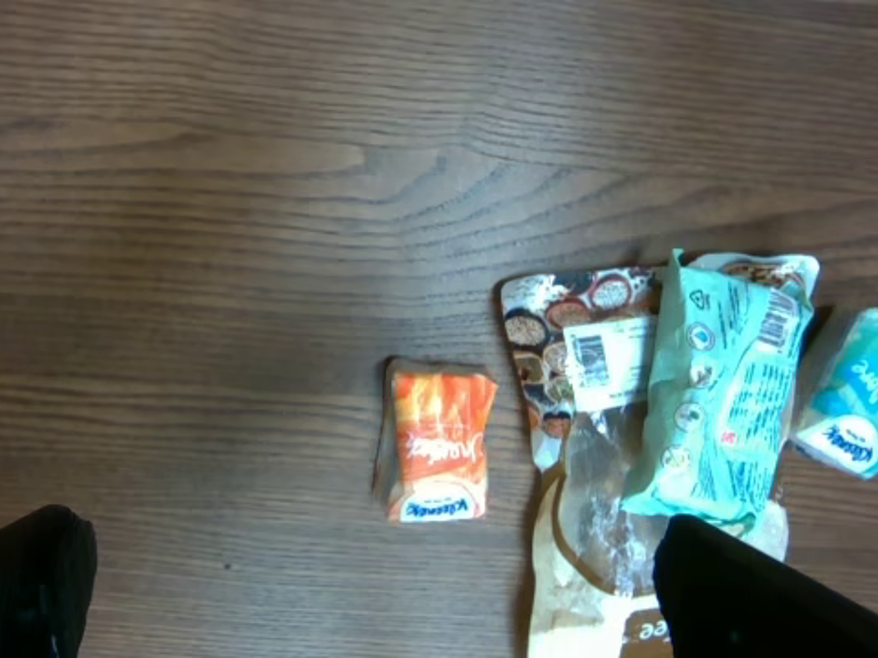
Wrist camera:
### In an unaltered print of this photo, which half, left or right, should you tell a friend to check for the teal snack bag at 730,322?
right

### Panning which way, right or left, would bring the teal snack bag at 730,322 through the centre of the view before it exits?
right

